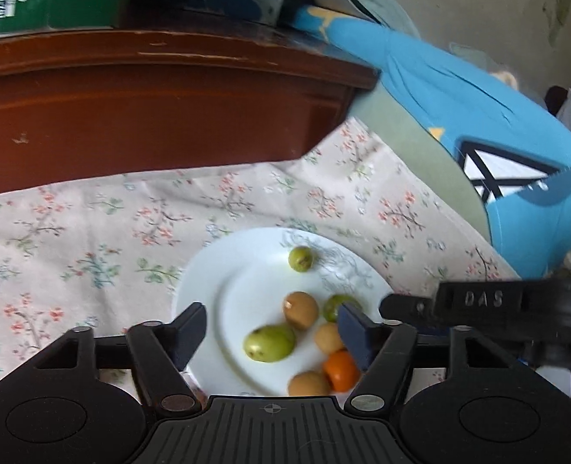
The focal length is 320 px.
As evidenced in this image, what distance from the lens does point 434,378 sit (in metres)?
0.243

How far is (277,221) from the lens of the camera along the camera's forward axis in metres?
0.335

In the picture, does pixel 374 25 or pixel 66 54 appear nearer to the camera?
pixel 66 54

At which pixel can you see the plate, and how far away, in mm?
(208,269), 259 mm

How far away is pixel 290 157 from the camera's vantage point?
0.415 m

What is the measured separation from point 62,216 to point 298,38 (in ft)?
1.166

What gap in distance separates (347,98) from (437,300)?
12.63 inches

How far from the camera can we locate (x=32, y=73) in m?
0.182

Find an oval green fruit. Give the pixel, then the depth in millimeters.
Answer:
(270, 343), 208 millimeters

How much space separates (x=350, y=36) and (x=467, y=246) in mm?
320

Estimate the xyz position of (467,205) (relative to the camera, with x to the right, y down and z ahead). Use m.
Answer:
(0.188, -0.027, 0.296)

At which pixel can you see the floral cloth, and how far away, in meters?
(56, 235), 0.240 meters

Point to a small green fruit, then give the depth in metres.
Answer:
(300, 258), 0.292 metres

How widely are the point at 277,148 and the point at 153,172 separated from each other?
155 mm

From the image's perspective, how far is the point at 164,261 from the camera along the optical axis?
26.4cm

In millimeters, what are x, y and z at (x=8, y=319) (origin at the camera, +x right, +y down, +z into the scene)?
(-208, 67, 171)

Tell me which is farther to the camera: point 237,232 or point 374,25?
point 374,25

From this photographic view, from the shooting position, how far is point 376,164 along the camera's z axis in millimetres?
384

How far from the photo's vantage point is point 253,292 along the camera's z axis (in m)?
0.265

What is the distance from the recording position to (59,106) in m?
0.219

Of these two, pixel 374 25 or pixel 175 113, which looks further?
pixel 374 25
